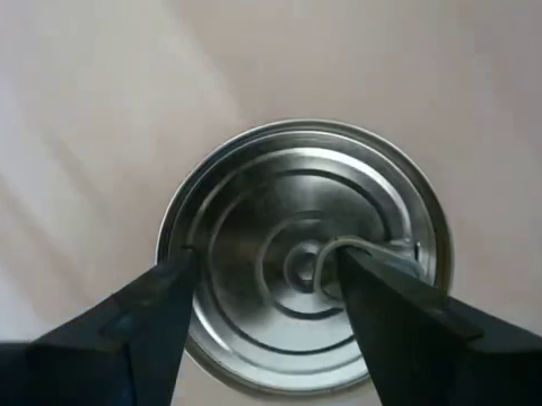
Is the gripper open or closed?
The gripper is open, with a clear gap between its two fingers.
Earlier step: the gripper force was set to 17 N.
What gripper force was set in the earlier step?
The gripper force was set to 17 N.
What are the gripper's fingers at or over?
A round metal tin with a pull tab
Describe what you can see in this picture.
A round, shiny silver tin lid with a pull tab and ringed ridges is seen from above on a plain, pale pinkish-beige surface. Two dark gripper fingers reach in from the lower left and lower right, overlapping the lid. Nothing else stands out around it.
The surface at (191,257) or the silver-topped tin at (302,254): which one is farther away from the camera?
silver-topped tin at (302,254)
